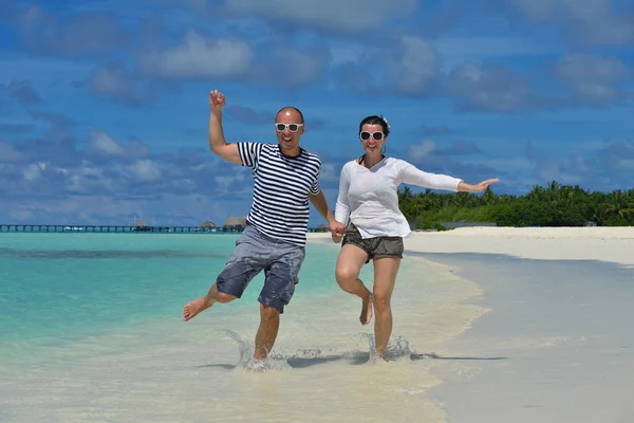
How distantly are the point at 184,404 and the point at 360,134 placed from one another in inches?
98.1

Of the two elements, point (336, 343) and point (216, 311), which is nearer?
point (336, 343)

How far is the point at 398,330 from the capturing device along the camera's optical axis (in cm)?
959

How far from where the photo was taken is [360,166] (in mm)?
6832

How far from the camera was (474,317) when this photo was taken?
10.4m

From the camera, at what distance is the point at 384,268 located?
6.77 m

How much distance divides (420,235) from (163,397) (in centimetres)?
7467

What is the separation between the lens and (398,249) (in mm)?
6805

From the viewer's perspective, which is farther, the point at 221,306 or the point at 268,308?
the point at 221,306

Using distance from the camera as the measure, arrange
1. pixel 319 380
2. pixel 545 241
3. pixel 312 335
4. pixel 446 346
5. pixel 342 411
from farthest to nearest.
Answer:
pixel 545 241, pixel 312 335, pixel 446 346, pixel 319 380, pixel 342 411

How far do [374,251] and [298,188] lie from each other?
836 mm

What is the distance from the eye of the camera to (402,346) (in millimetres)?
7789

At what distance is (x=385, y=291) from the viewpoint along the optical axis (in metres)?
6.78

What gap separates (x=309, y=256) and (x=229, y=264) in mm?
33730

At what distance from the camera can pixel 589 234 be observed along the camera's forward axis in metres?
58.2

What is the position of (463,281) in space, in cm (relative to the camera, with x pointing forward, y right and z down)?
(1752, 295, 142)

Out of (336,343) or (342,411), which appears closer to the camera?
(342,411)

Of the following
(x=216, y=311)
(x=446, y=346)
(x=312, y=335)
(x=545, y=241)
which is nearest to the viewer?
(x=446, y=346)

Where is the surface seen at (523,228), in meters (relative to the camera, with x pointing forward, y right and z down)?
(76.88, 18.27, 1.54)

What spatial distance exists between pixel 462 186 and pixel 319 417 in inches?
94.2

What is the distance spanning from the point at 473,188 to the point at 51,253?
46841 millimetres

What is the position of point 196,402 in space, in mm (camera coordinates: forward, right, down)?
(5727, -797, 1256)

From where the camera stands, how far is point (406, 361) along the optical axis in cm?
707
